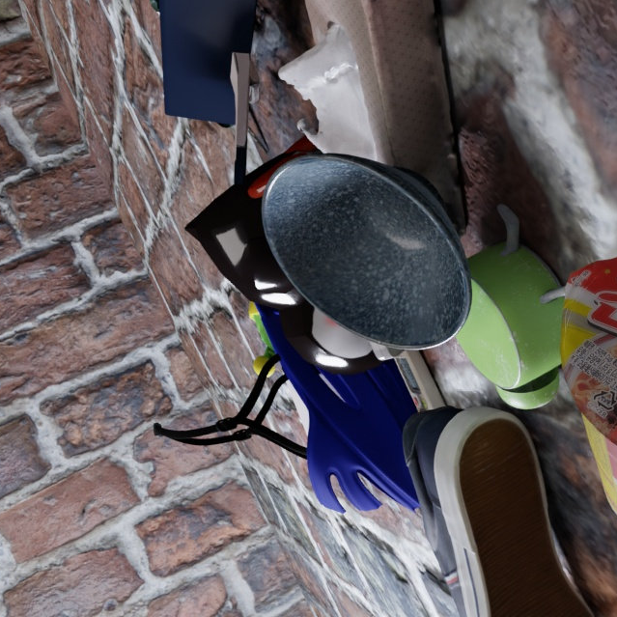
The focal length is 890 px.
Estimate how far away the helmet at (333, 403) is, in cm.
81.2
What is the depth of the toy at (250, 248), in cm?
71.5
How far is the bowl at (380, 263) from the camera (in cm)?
51.4
